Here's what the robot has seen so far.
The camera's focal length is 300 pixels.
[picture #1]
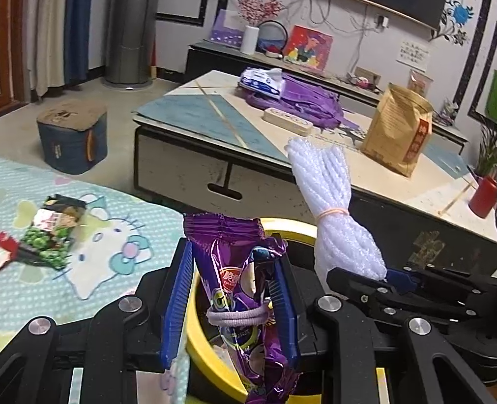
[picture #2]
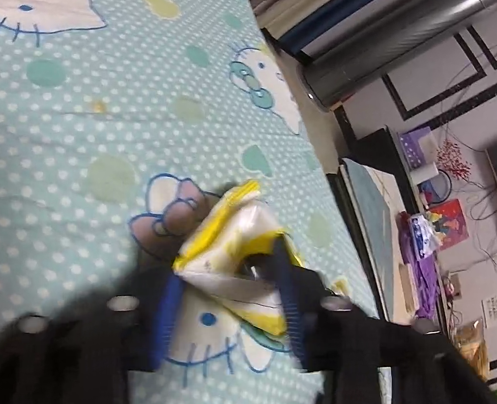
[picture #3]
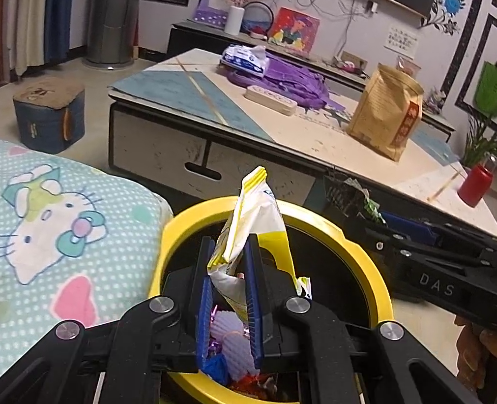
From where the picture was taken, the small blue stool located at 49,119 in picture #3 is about nine hundred eighty millimetres away.
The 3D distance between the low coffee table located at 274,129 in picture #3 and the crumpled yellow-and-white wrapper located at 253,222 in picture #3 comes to six hundred eighty-four millimetres.
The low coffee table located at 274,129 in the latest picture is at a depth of seven hundred seventy-eight millimetres.
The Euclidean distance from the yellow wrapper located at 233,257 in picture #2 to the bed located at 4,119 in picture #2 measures one hundred two millimetres.
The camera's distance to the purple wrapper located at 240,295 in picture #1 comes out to one hundred nine millimetres.
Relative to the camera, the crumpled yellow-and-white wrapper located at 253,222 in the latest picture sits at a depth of one hundred twenty-eight millimetres.
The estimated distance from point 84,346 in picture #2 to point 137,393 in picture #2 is thirty-eight millimetres.
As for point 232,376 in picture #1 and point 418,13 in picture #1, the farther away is point 418,13 in picture #1.
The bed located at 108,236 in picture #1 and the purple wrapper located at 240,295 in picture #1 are one hundred ninety-seven millimetres apart.
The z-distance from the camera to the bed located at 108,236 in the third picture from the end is two hundred fifty-nine millimetres.
